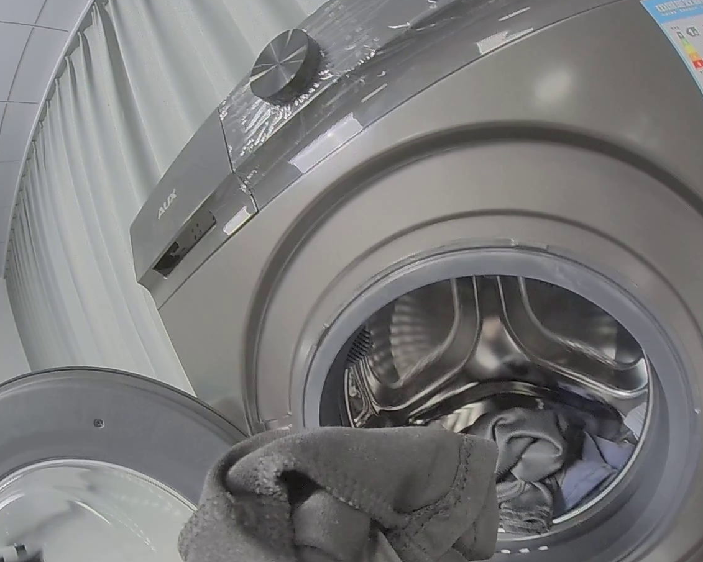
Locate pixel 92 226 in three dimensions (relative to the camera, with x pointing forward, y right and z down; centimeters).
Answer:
(141.2, -132.8, -34.8)

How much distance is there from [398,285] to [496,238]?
0.233 feet

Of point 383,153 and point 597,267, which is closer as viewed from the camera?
point 597,267

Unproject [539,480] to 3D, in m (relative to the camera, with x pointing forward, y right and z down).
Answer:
(0.293, 0.222, 0.216)

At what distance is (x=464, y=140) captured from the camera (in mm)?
194

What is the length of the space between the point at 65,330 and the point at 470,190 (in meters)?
2.656

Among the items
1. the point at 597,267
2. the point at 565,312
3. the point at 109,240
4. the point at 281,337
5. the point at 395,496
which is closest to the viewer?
the point at 395,496

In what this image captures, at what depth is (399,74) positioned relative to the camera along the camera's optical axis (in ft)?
0.654

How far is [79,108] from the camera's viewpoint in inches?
58.23

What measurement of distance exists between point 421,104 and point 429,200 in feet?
0.204

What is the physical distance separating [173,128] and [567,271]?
4.239 feet

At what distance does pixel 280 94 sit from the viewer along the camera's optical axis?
0.227 m

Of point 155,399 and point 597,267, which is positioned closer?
point 597,267

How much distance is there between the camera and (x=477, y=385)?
479mm

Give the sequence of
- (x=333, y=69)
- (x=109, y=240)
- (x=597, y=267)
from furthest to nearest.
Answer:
1. (x=109, y=240)
2. (x=333, y=69)
3. (x=597, y=267)

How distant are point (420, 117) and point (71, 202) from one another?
221.6cm

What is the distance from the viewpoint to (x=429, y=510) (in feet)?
0.278

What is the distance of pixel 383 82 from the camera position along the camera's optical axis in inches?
8.05

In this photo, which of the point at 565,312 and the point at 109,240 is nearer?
the point at 565,312

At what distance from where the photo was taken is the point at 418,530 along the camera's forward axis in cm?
7.9

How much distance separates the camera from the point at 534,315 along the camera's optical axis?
0.433 m

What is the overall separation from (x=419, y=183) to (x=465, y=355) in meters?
0.350

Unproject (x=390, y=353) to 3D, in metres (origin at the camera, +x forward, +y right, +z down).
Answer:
(0.552, 0.069, 0.125)
